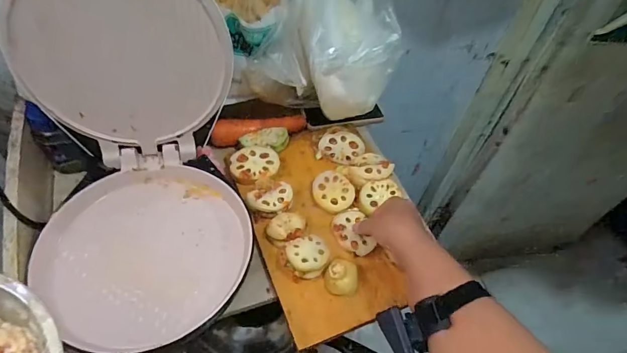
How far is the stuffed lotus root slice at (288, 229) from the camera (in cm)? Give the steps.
Endpoints: (265, 229), (305, 229)
True size ≈ 6.0 cm
Apparent size = 305 - 265 = 40 px
Focal length ≈ 380 px
Distance = focal length · true size / apparent size = 380 · 6.0 / 40 = 57.0 cm
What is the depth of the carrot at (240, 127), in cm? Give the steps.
Endpoints: (211, 131), (306, 127)
True size ≈ 17.6 cm
Apparent size = √((306 - 211)² + (131 - 127)²) = 95 px
Distance = focal length · true size / apparent size = 380 · 17.6 / 95 = 70.4 cm
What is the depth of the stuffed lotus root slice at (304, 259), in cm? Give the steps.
Endpoints: (284, 254), (330, 254)
True size ≈ 6.7 cm
Apparent size = 330 - 284 = 46 px
Distance = focal length · true size / apparent size = 380 · 6.7 / 46 = 55.3 cm
